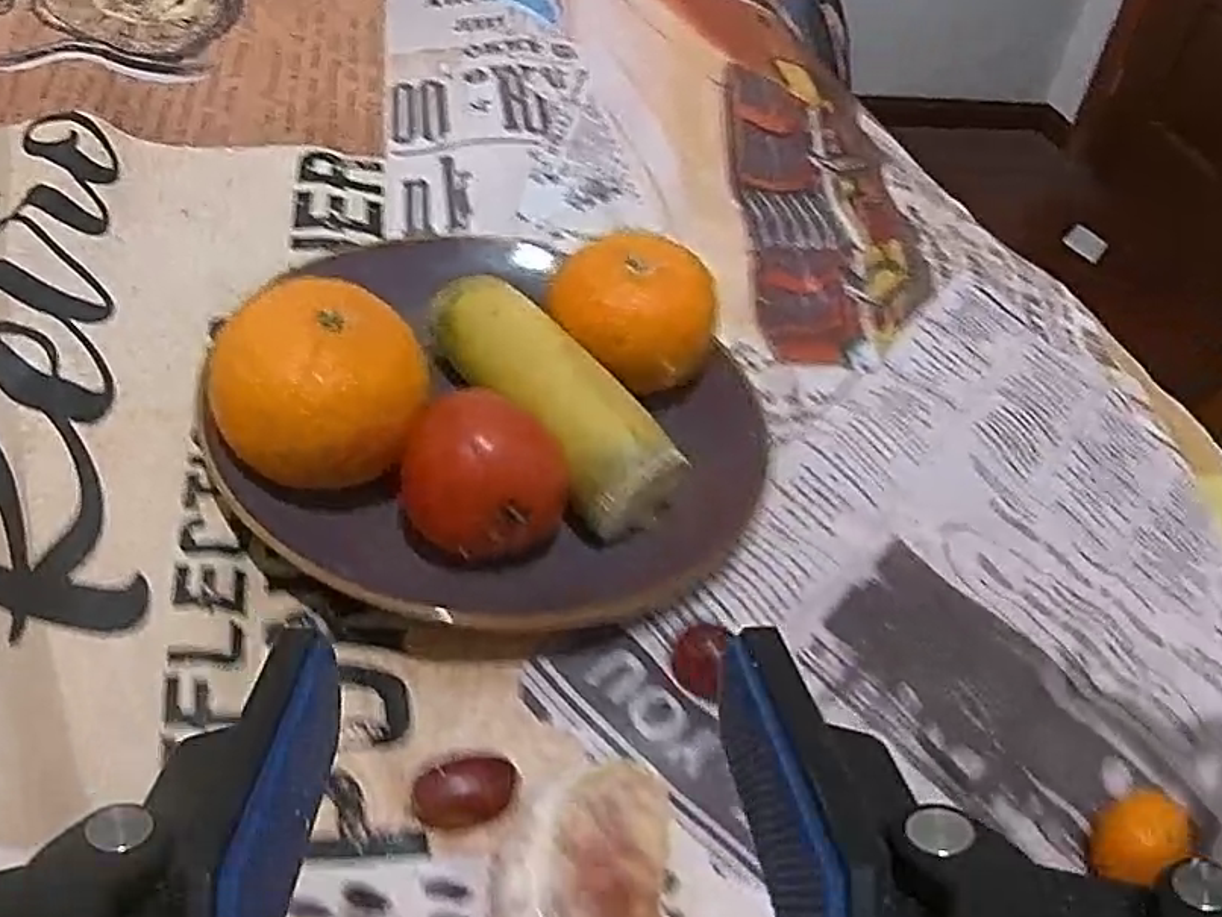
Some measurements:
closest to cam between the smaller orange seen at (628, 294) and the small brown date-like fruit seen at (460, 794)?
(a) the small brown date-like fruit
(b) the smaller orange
(a) the small brown date-like fruit
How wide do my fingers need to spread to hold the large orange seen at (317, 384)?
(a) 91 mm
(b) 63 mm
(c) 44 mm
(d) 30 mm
(b) 63 mm
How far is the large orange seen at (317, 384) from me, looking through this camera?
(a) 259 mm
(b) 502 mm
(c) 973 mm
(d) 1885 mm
(a) 259 mm
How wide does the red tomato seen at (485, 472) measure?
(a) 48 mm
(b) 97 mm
(a) 48 mm
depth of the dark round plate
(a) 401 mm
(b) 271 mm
(b) 271 mm
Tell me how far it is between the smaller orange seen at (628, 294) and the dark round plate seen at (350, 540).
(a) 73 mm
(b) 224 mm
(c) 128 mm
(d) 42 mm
(c) 128 mm
